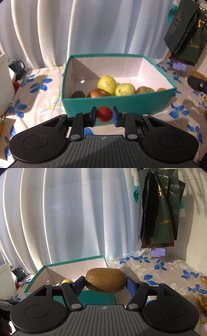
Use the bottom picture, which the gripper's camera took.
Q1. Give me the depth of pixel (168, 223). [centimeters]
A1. 28.1 centimeters.

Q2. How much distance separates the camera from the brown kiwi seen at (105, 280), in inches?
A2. 4.6 inches.

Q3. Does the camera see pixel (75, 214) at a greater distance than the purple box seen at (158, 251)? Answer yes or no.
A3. Yes.

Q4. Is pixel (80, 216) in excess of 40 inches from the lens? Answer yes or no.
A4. No.

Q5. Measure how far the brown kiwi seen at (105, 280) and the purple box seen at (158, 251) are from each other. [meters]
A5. 0.390 meters.

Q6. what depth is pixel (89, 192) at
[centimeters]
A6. 43.9 centimeters.

